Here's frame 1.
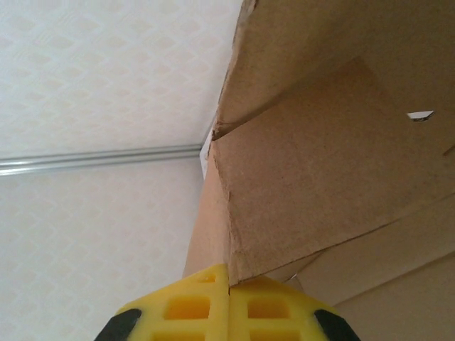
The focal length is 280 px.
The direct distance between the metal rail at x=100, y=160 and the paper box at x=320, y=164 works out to seventy-eight centimetres.
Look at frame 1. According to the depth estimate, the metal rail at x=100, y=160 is seventy-six centimetres from the camera.
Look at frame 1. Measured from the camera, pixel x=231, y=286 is eight centimetres away.
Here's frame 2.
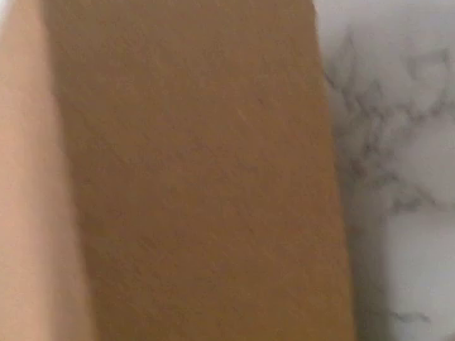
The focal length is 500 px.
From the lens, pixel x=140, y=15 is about seven centimetres away.
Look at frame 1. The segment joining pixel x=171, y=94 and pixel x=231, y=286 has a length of fifty-four centimetres.
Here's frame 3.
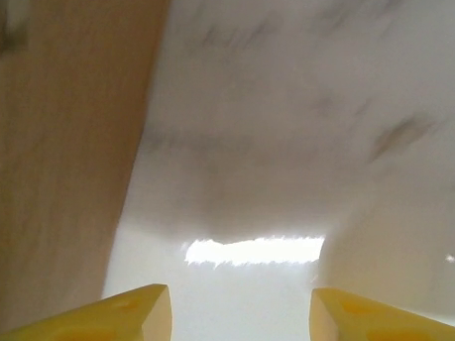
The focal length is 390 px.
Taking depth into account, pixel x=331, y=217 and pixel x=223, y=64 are four centimetres apart.
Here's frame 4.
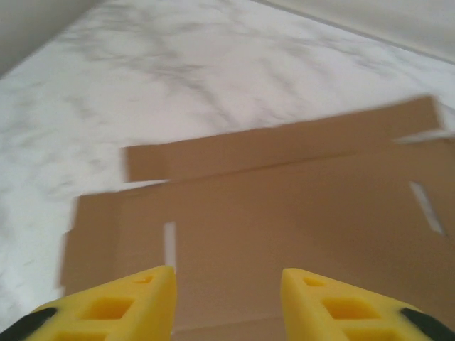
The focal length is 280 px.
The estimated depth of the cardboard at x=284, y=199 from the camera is thirty-one centimetres.
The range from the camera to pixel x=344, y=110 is thirty-six centimetres.
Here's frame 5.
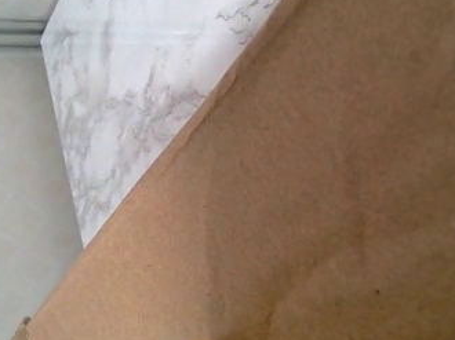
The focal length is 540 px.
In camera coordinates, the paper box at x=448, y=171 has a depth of five centimetres.
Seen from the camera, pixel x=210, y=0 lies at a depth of thirty-six centimetres.
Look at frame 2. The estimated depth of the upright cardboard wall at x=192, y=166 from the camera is eight centimetres.
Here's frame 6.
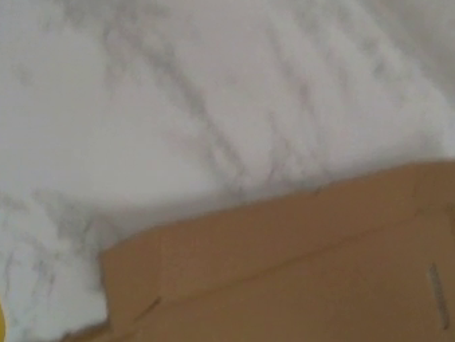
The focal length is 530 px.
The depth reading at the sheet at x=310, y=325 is thirty-eight centimetres.
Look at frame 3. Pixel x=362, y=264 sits nine centimetres from the camera.
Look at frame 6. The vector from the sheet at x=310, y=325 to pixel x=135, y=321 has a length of fourteen centimetres.
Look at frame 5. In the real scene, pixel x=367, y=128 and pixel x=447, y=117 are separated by one centimetre, point to point.
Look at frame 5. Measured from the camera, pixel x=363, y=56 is six centimetres away.
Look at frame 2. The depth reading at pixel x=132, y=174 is seven centimetres.
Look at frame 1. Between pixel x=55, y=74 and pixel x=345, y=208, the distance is fifty centimetres.
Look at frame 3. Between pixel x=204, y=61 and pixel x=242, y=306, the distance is seven centimetres.
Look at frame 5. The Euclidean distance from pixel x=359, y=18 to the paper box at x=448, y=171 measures two centimetres.
